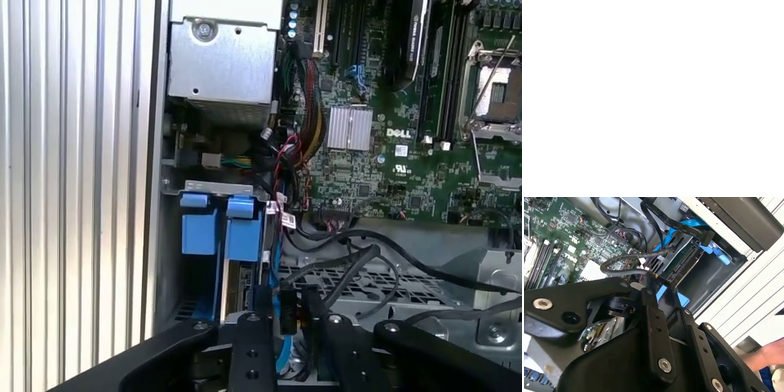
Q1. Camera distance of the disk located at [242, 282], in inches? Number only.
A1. 8.3

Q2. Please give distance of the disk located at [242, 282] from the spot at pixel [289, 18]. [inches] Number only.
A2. 10.4

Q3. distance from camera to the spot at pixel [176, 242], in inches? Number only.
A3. 10.3

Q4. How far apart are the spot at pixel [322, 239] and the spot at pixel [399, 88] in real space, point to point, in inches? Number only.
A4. 6.7

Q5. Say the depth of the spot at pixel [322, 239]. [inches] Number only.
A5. 14.2

